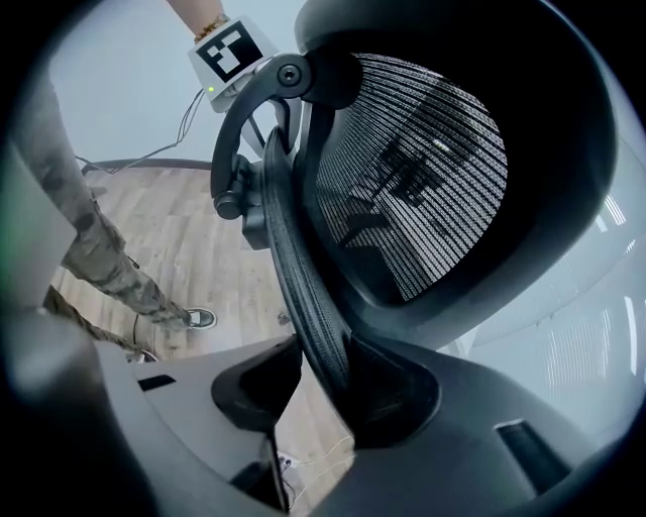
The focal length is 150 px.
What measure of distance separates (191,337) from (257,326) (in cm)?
37.7

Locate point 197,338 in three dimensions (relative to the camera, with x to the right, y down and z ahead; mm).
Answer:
(-670, 432, 608)

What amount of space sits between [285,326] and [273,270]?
0.396 metres

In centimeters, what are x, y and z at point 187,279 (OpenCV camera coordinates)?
(-82.1, 13.4, 72.6)

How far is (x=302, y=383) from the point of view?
2.364 feet

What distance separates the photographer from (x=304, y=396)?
2.238 ft

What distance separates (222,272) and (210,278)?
3.34 inches

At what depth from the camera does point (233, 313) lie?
2.551ft

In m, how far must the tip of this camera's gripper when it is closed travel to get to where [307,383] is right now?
0.928

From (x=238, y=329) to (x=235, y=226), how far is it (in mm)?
756

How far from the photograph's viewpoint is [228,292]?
82.3cm

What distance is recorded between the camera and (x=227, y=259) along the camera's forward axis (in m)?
0.924

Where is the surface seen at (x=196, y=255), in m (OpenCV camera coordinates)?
(-0.832, -0.005, 0.820)

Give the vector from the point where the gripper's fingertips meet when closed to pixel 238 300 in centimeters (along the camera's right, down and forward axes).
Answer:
(-51.0, 21.0, 72.3)

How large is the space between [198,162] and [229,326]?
1.613 metres

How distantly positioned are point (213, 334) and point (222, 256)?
0.494 metres

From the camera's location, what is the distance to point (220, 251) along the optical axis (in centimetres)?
92.1

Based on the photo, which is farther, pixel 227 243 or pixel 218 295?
pixel 227 243

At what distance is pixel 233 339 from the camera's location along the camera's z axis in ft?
2.310

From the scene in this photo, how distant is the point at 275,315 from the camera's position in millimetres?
892

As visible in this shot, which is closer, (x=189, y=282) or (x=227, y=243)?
(x=189, y=282)

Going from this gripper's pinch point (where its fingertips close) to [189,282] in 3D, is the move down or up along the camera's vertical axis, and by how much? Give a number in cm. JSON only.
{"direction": "down", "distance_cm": 9.8}

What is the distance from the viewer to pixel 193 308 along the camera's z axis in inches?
26.53
